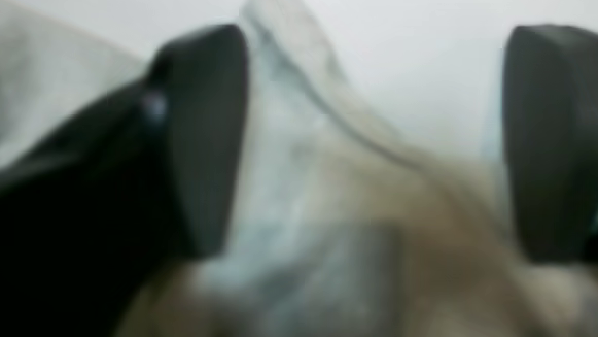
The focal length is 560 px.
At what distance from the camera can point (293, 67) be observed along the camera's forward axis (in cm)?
12.5

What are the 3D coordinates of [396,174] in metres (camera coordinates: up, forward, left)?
(-0.001, 0.116, -0.021)

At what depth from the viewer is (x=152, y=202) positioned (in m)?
0.088

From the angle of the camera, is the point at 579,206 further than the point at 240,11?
No

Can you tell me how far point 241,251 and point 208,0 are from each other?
57 mm

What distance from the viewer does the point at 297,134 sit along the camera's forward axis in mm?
120

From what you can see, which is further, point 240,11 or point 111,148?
point 240,11

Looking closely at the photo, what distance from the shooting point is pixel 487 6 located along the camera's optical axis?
11.7 cm

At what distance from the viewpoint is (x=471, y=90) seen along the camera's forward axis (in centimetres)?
12.1

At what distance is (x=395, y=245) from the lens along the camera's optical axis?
115mm

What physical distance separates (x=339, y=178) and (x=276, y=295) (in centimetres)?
2.6

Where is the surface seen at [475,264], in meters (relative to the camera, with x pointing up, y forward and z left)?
(-0.019, 0.111, -0.035)

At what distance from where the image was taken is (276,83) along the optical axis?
0.125 m

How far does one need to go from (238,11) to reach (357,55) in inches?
1.14

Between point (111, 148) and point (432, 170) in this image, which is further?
point (432, 170)

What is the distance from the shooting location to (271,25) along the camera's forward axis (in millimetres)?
125

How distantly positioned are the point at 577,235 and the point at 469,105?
0.150 feet
